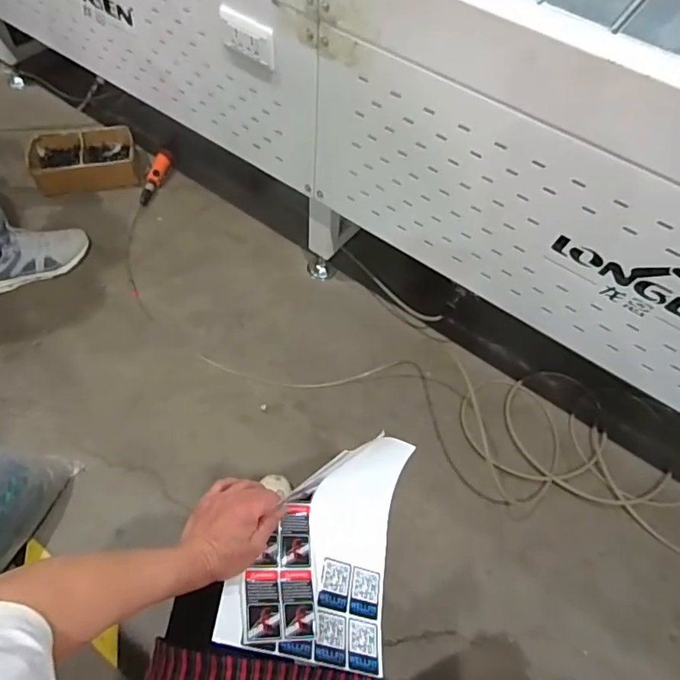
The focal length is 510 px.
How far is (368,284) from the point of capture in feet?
4.262

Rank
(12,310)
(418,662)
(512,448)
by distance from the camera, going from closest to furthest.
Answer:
1. (418,662)
2. (512,448)
3. (12,310)

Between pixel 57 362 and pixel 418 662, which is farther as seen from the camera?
pixel 57 362

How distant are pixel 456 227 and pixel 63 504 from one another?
88.5 centimetres

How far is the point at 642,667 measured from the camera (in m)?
0.894

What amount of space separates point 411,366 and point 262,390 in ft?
1.127

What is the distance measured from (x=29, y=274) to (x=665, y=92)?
50.62 inches

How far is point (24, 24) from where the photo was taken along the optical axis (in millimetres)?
1440

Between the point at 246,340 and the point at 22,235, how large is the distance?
0.588m

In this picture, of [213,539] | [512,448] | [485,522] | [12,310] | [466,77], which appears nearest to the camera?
[213,539]

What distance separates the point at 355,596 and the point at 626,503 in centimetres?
73.3

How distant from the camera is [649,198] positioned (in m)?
0.656

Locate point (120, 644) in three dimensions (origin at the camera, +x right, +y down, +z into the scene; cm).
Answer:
(-37.1, 51.5, 85.7)

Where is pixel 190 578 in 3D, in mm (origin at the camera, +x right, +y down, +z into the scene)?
(-134, 215, 456)

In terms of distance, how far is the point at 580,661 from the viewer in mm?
892

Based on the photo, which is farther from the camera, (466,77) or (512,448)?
(512,448)

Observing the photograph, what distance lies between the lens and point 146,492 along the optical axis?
0.985m

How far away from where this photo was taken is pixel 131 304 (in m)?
1.229

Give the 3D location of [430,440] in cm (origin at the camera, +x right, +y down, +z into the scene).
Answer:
(18.9, 21.0, 106.5)

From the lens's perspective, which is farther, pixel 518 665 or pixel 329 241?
pixel 329 241

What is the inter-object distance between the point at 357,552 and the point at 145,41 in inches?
43.54

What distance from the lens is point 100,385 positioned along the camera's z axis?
1.104 metres

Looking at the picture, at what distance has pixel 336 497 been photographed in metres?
0.584
